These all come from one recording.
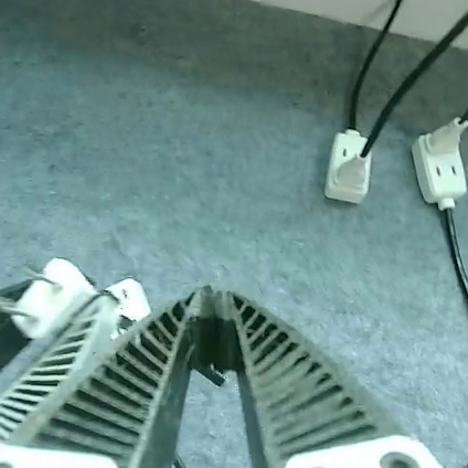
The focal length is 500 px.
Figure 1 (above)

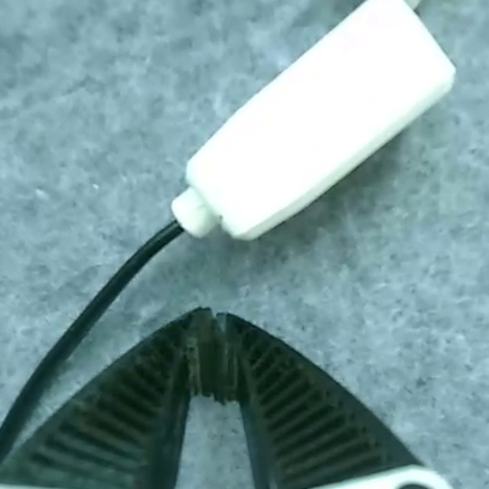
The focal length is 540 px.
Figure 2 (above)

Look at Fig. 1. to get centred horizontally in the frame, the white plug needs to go left.
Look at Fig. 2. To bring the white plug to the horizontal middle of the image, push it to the left.
